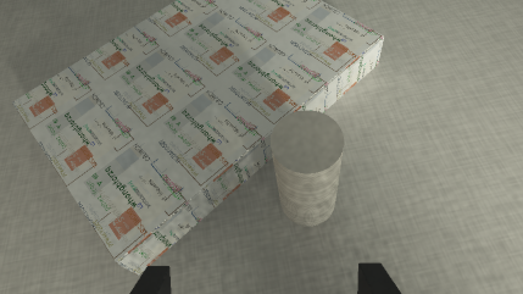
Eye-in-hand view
Give me the depth of the cylinder at pixel (307, 165). Measure in millimetres.
182
The spot at (469, 168): still ahead of the fingertips after they advance 220 mm in the direction they face?
no
Project the fingertip-to-book at pixel (192, 104) vector onto the approach axis: how long is it in millimetres?
146
The spot at (466, 259) — how far ahead of the fingertips along the approach axis in millimetres?
84
